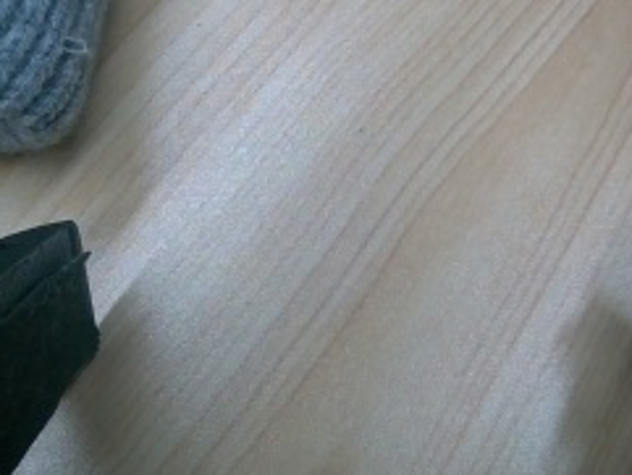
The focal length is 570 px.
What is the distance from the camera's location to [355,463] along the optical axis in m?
0.088

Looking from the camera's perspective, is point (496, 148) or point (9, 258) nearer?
point (9, 258)

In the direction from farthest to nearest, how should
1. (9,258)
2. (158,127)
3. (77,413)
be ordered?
(158,127), (77,413), (9,258)

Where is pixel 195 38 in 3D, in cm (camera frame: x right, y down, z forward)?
(-2.5, -4.2, 12.3)

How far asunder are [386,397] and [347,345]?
11 millimetres

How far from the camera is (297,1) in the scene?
12.6 centimetres

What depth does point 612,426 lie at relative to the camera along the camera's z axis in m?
0.090

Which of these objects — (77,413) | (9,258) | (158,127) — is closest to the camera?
(9,258)

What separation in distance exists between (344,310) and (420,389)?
0.72 inches

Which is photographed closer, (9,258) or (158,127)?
(9,258)

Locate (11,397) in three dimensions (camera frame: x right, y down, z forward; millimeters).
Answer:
(-35, 19, 66)

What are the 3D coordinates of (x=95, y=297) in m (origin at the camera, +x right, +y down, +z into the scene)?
(-0.038, 0.011, 0.100)

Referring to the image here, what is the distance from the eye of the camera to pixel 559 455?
0.088 meters

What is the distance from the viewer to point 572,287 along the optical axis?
0.325 ft

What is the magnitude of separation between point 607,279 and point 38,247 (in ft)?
0.301

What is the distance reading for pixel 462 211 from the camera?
0.345ft

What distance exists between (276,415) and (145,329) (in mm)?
27

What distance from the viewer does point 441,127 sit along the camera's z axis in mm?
113

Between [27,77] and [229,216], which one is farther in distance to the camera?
[229,216]

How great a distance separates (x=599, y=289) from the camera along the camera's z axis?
0.099 meters

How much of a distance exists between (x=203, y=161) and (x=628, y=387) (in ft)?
0.280

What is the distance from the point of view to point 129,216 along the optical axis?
0.106 meters

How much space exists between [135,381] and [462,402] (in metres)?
0.054
